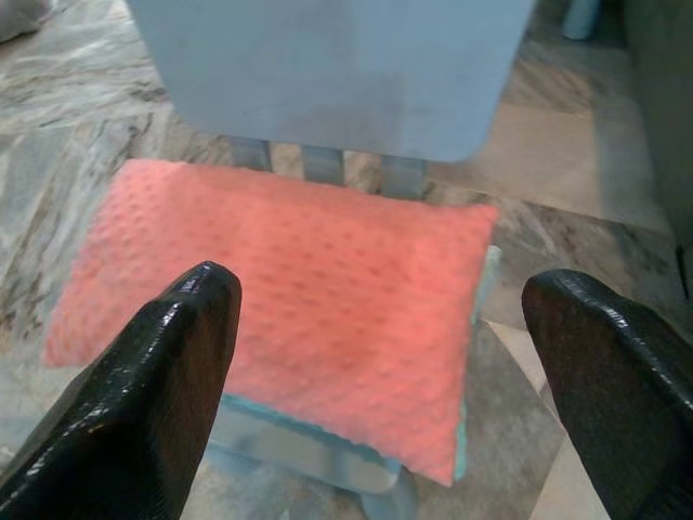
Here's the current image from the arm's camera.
is pixel (17, 260) further away than 1.7 m from cam
No.
What is the distance between pixel (573, 209) and pixel (474, 124), measured point to point in meters? Digits only.
0.625
Please give distance of pixel (249, 133) from pixel (365, 59). (Unit: meters) Digits only.
0.158
quick check: pixel (365, 59) or pixel (249, 133) closer to cam?
pixel (365, 59)
State how much farther from the camera pixel (73, 226) is than pixel (486, 209). (Unit: meters) Digits only.
0.669
What distance separates pixel (474, 124) from the camera in meters? Digits only.
0.398
